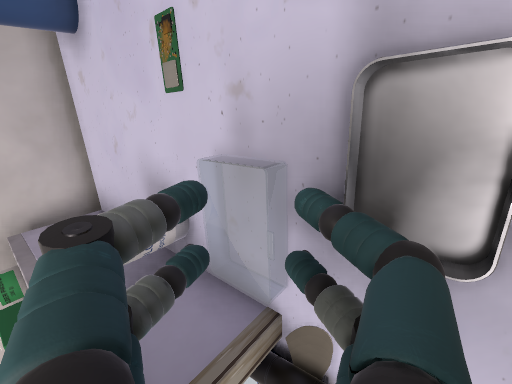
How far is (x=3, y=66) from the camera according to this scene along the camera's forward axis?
13.50 inches

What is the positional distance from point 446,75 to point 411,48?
0.018m

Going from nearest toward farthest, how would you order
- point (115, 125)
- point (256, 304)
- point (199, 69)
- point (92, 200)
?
1. point (199, 69)
2. point (256, 304)
3. point (115, 125)
4. point (92, 200)

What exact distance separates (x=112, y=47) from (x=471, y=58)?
312mm

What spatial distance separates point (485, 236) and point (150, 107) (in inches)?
10.64

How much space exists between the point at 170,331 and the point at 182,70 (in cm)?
20.9

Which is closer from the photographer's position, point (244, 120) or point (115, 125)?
point (244, 120)

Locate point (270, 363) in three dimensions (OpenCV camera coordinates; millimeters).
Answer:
(12, 140, 200)

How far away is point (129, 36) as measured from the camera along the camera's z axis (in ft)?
0.781

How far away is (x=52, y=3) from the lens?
0.275m

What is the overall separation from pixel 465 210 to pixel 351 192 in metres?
0.047

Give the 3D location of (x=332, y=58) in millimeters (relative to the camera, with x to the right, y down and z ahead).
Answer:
(39, -67, 124)

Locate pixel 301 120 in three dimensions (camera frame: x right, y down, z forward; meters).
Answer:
(0.027, -0.042, 0.144)

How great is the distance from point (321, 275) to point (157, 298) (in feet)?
0.237

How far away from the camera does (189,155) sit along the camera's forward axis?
0.226 metres

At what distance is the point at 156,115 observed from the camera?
24.5 cm

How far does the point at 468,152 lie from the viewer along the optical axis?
99 millimetres

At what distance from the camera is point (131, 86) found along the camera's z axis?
0.857ft

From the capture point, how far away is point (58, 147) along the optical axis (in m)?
0.405

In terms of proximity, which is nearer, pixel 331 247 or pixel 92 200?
pixel 331 247

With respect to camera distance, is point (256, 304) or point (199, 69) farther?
point (256, 304)

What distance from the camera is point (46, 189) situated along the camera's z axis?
402mm

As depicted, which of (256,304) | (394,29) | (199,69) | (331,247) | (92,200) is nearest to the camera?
(394,29)
